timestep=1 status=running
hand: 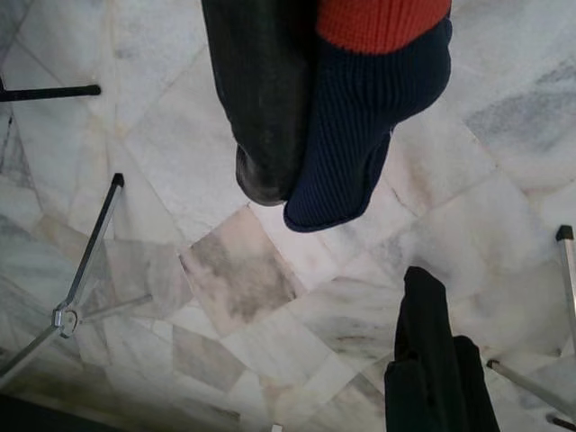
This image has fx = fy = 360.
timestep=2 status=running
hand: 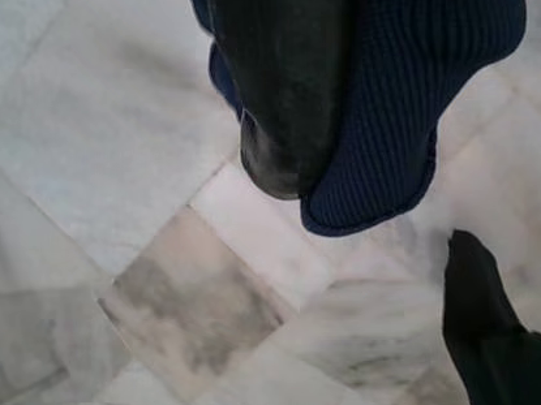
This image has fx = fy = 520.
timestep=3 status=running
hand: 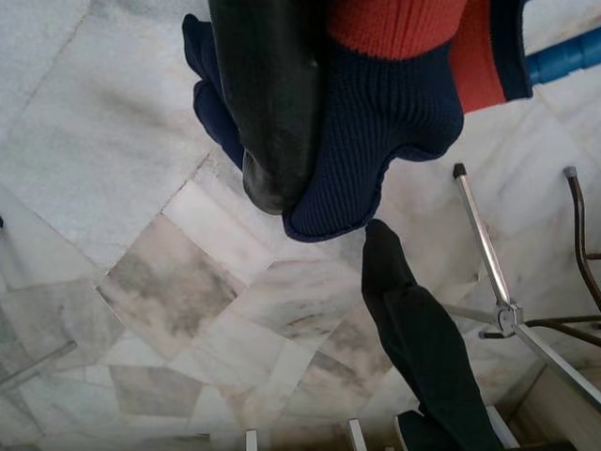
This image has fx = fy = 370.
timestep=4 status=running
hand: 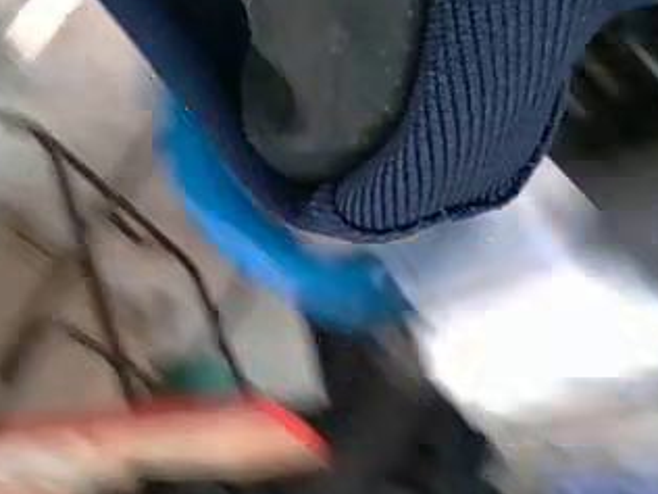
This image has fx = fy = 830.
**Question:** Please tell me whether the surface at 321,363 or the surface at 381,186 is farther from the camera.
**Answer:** The surface at 321,363

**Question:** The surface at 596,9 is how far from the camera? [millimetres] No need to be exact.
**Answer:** 67 mm

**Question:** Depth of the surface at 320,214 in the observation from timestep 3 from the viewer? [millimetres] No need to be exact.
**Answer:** 74 mm

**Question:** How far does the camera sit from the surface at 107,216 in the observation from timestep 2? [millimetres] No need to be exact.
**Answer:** 923 mm

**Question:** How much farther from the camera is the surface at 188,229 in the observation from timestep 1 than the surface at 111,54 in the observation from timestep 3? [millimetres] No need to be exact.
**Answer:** 285 mm

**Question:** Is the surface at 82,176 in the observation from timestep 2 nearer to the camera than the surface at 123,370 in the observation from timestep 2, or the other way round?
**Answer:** The surface at 82,176 in the observation from timestep 2

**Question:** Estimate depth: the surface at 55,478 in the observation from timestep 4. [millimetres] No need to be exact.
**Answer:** 914 mm

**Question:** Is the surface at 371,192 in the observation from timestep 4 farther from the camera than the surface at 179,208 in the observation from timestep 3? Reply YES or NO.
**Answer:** NO

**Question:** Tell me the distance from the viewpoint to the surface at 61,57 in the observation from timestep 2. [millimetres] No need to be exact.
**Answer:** 801 mm

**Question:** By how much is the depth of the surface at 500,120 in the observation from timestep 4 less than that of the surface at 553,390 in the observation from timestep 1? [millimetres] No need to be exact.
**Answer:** 915 mm

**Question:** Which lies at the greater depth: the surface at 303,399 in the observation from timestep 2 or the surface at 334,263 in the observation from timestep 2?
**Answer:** The surface at 303,399 in the observation from timestep 2

